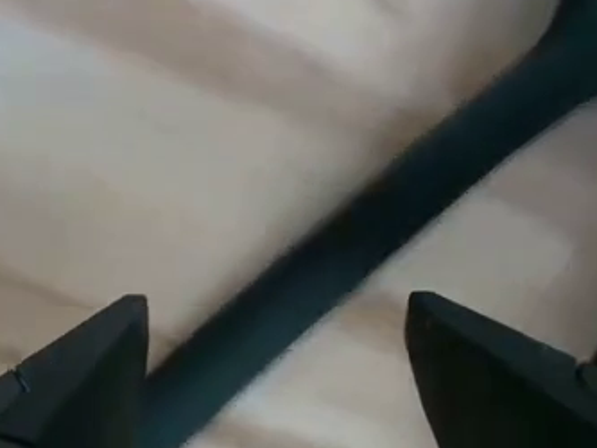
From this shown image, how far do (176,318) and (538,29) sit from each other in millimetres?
111

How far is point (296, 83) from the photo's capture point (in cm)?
13.4

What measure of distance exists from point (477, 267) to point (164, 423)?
8.9 cm

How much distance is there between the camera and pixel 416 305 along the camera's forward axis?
0.338 feet

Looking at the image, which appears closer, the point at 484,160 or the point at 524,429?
the point at 524,429

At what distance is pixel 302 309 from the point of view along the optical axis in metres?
0.144

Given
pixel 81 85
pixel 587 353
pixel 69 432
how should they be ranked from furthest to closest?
pixel 587 353 > pixel 81 85 > pixel 69 432

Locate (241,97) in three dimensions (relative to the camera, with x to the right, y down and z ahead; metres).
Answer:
(-0.013, -0.029, 0.132)

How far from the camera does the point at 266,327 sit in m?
0.143

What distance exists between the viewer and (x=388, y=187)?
14.2 cm

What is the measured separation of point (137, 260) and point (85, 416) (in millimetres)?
67

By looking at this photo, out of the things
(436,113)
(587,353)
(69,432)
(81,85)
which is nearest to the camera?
(69,432)

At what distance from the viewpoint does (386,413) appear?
159mm

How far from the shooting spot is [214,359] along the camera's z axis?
0.142 meters

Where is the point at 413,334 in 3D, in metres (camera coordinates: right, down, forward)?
(0.020, 0.019, 0.105)

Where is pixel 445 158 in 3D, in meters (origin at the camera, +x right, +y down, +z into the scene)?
(0.034, -0.016, 0.143)

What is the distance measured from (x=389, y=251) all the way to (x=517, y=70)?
5.2 centimetres

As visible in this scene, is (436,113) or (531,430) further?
(436,113)

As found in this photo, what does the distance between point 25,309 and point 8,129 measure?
0.137 feet

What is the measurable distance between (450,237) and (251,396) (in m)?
0.065

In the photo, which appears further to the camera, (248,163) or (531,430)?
(248,163)

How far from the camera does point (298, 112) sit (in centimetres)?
13.6

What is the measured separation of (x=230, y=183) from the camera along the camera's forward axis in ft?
0.445
